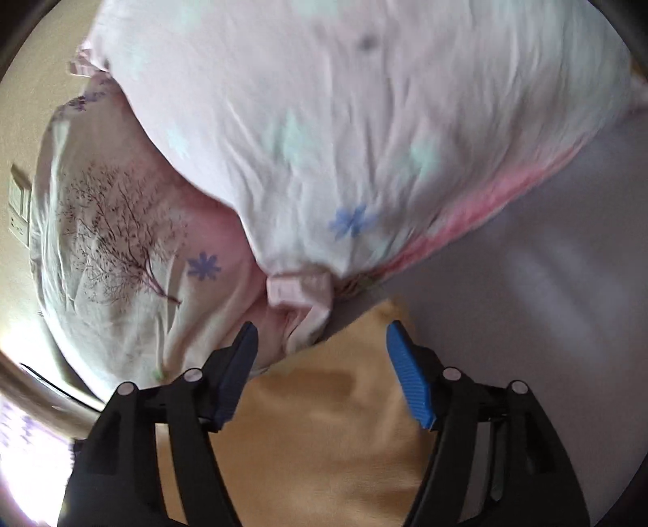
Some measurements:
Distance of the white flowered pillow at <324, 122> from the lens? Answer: The camera depth at the white flowered pillow at <324, 122> is 83 mm.
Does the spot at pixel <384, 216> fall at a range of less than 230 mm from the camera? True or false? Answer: true
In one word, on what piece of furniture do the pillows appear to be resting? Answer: Bed
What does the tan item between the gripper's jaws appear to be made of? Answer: It appears to be made of fabric.
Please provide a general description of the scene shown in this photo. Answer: Two pale pillows with pink areas and blue flower motifs are piled together, and one of them also shows a dark, leafless tree design. A tan cloth item lies below them, beside a smooth grey surface. The black jaws of a gripper, one with a visible blue pad, extend into the view from the bottom.
